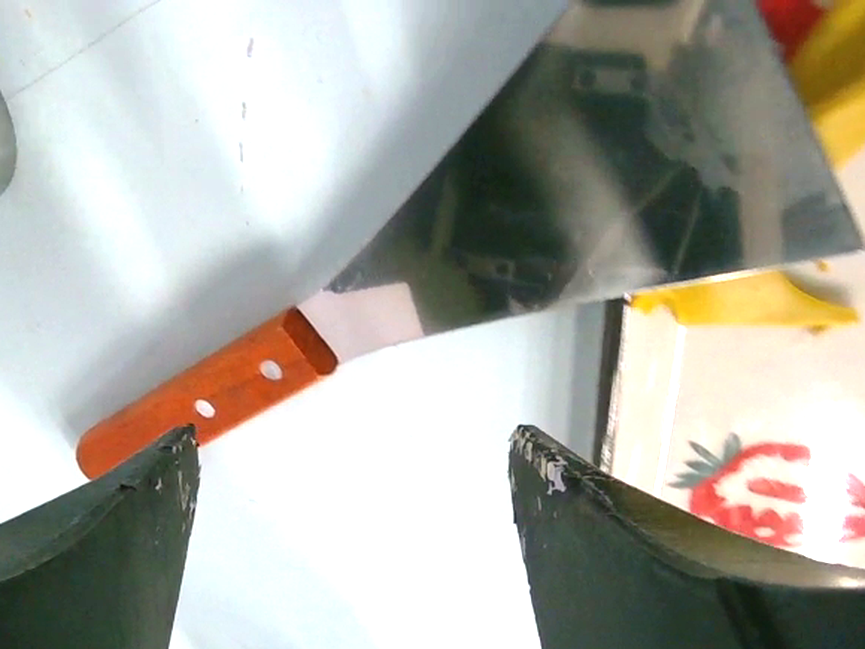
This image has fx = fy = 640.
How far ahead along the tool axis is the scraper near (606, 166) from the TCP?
4.4 cm
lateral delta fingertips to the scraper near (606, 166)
Right 5.7 cm
